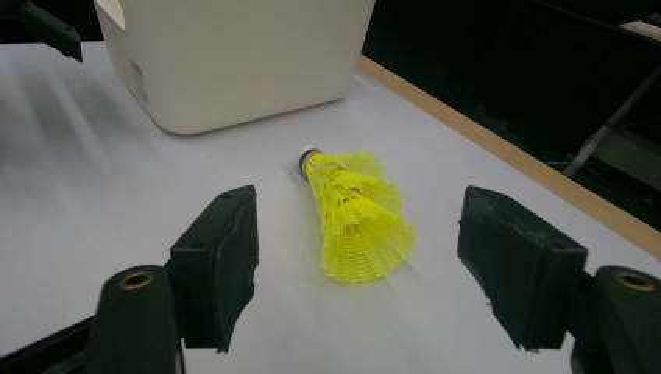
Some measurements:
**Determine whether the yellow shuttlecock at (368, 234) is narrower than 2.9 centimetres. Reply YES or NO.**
NO.

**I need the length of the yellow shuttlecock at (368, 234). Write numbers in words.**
Ten centimetres.

